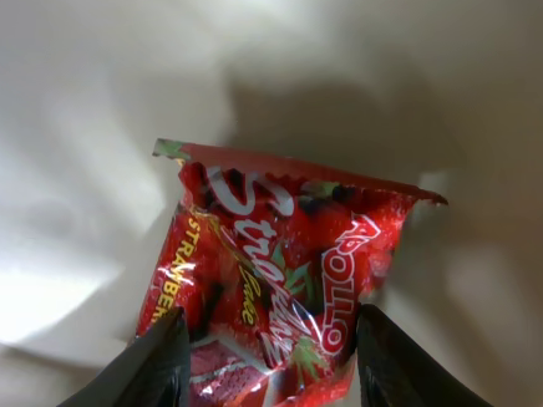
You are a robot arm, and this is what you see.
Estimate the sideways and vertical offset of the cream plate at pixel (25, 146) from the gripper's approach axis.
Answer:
0.056 metres to the left, 0.040 metres up
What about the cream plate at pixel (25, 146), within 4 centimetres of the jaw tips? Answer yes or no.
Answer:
No
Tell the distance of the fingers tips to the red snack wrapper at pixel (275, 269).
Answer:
Around 0.024 metres
